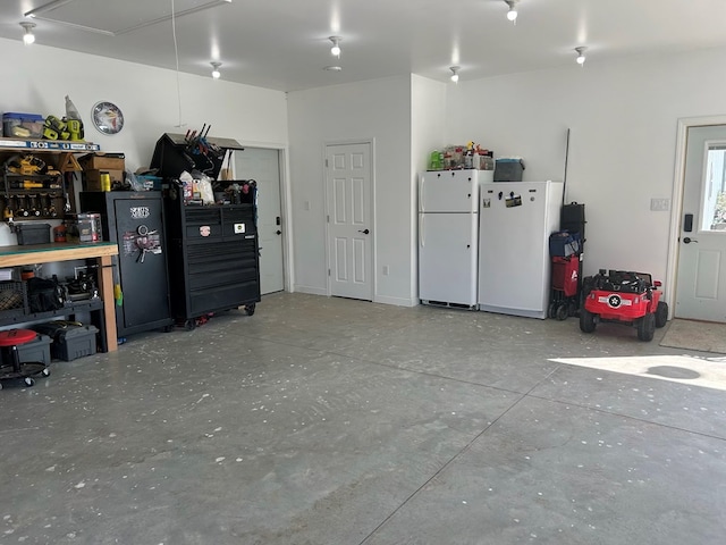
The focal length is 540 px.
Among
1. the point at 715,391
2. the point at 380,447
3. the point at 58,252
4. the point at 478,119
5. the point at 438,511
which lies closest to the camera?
the point at 438,511

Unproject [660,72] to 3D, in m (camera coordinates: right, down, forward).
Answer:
(3.02, -2.03, 5.52)

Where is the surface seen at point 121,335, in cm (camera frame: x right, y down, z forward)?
(-227, 59, 512)

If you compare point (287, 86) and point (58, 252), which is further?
point (287, 86)

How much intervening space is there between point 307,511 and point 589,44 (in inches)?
188

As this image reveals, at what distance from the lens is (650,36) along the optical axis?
190 inches

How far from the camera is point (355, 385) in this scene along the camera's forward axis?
4.00 metres

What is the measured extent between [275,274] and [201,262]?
6.53 ft

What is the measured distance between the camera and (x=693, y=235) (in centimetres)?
562

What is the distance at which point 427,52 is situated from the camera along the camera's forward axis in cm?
531

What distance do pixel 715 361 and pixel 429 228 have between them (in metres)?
3.16

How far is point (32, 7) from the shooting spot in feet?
12.8

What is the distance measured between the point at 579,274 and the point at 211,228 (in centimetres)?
396

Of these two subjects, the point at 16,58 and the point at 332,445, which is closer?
the point at 332,445

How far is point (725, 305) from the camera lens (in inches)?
218

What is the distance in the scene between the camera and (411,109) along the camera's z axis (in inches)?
247

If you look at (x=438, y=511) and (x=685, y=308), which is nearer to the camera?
(x=438, y=511)

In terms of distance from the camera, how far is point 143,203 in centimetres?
520

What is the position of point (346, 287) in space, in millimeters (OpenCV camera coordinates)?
(-218, 203, 7195)

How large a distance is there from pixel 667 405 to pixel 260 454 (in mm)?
2609

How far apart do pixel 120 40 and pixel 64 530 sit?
4.08 m

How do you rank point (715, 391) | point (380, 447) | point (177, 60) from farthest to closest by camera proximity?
point (177, 60) → point (715, 391) → point (380, 447)

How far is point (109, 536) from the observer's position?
2305mm
